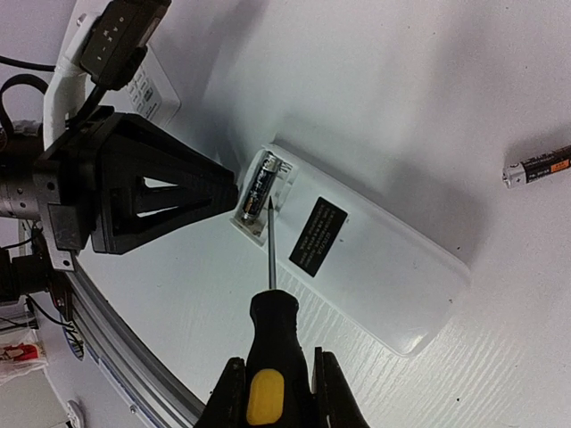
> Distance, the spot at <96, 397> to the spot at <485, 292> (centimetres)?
Just about 53.8 cm.
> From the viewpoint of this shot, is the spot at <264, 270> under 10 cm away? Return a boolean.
False
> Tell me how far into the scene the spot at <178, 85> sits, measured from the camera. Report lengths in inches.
It's about 8.7 in away.
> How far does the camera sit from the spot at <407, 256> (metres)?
About 0.127 m.
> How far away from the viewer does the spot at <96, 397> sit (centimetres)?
It's roughly 37.7 cm from the lens.
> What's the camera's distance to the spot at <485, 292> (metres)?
0.121 m.
